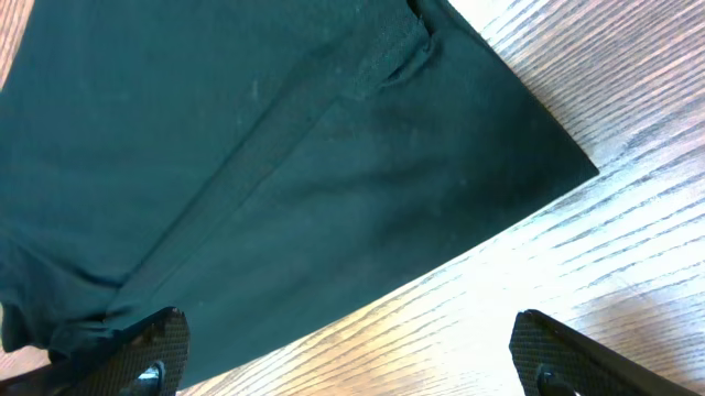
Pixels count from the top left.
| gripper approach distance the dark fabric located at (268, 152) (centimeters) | 14.7 |
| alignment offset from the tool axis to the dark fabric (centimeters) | left: 5.3 and up: 0.2 |
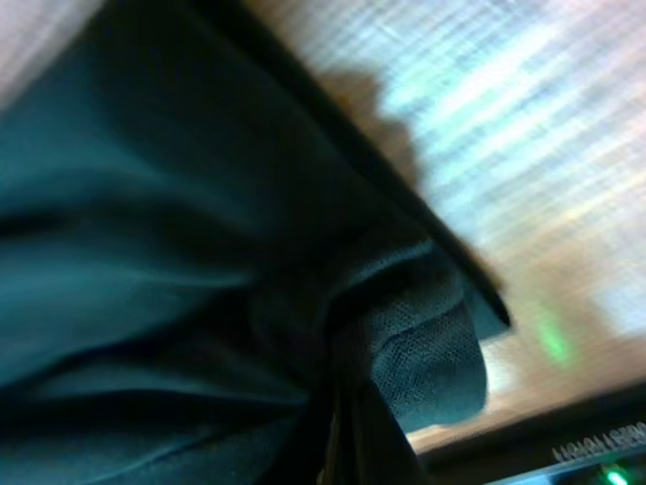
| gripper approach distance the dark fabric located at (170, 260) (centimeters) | 3.6 |
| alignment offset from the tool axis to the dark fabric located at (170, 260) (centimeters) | left: 4.9 and up: 1.6 |
